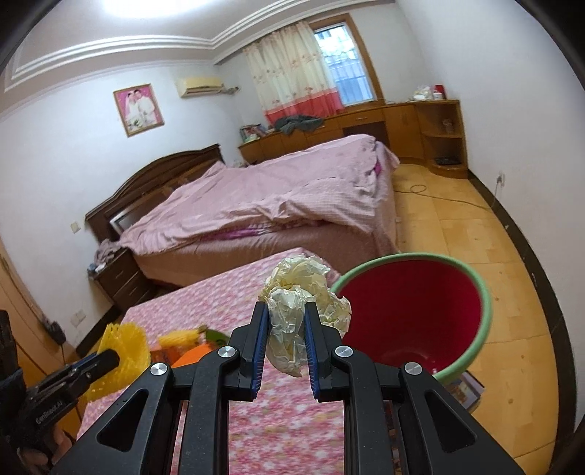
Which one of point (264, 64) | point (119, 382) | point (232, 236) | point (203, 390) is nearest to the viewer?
point (203, 390)

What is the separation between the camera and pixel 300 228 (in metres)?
0.863

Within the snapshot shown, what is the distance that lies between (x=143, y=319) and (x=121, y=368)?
43.5 centimetres

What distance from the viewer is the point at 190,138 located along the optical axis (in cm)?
257.1

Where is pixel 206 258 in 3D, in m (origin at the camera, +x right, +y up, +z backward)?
(-0.424, -0.046, -1.128)

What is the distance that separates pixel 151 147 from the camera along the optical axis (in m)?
2.077

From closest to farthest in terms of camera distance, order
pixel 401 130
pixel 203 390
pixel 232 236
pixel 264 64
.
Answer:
pixel 203 390
pixel 232 236
pixel 401 130
pixel 264 64

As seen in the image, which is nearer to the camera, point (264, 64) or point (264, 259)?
point (264, 259)

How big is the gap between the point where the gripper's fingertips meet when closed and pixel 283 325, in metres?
0.017

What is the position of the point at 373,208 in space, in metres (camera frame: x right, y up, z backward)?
(0.304, 0.145, -0.748)

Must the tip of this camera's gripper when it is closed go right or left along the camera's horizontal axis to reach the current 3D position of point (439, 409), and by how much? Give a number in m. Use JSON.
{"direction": "right", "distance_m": 0.046}

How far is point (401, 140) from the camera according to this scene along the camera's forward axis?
232.3 cm

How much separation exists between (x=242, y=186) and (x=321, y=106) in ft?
6.896

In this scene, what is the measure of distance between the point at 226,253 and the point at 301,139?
251.8cm

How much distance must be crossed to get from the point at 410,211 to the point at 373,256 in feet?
3.631

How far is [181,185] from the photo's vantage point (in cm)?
234.7

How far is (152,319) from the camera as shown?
48.9cm

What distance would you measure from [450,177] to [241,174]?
7.260 feet

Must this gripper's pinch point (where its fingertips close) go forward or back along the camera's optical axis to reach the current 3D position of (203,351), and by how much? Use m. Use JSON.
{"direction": "forward", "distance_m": 0.153}

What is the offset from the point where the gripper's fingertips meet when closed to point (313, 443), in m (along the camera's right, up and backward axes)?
(0.027, -0.172, -0.047)

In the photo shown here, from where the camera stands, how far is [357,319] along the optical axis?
1.282ft

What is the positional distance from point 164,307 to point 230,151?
3.257m

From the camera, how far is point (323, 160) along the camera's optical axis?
4.847ft

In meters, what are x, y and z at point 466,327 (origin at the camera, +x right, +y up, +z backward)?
(0.275, -0.119, -0.251)

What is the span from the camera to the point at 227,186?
1951 millimetres

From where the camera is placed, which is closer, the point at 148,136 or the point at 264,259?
the point at 264,259

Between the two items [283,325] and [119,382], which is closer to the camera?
[283,325]
